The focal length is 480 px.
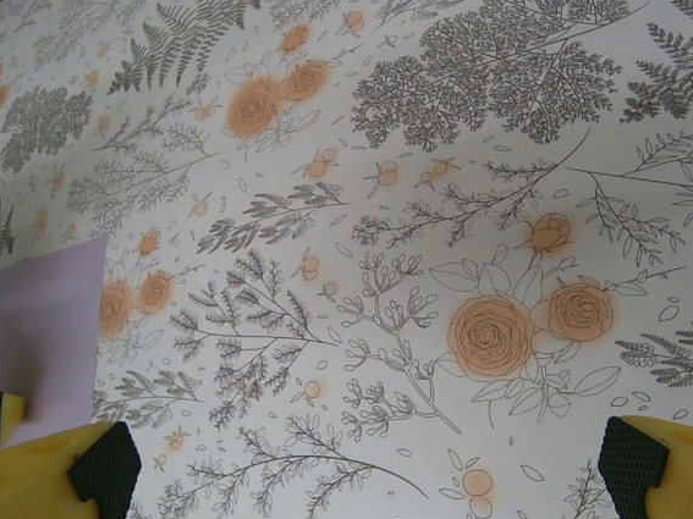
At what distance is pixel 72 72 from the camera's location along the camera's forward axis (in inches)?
17.46

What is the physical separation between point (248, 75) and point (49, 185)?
20.8 centimetres

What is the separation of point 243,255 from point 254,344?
0.057 metres

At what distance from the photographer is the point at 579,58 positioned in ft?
0.782

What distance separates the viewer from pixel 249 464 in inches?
10.23

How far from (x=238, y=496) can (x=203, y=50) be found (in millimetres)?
314

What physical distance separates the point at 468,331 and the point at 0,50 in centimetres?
57.6

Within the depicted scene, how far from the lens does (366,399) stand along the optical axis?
24.1 cm

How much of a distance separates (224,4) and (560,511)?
0.400m

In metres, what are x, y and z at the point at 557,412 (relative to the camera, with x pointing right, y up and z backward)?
(0.091, -0.066, -0.202)

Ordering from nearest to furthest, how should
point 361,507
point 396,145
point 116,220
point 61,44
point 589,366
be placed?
point 589,366
point 361,507
point 396,145
point 116,220
point 61,44

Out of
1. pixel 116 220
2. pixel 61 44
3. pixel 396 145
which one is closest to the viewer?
pixel 396 145

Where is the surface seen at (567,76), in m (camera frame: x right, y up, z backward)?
(0.113, 0.094, -0.239)

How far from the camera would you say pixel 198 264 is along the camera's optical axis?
31.4 cm

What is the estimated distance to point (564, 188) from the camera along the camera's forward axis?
22.5cm

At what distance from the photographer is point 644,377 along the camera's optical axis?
0.627 feet

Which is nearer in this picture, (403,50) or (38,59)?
(403,50)

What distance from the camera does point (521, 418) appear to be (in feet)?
0.681

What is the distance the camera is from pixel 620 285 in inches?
8.03

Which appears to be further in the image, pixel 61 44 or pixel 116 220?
pixel 61 44

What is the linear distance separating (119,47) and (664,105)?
1.378ft

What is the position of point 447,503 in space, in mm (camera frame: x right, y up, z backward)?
(46, -110, -211)

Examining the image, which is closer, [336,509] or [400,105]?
[336,509]
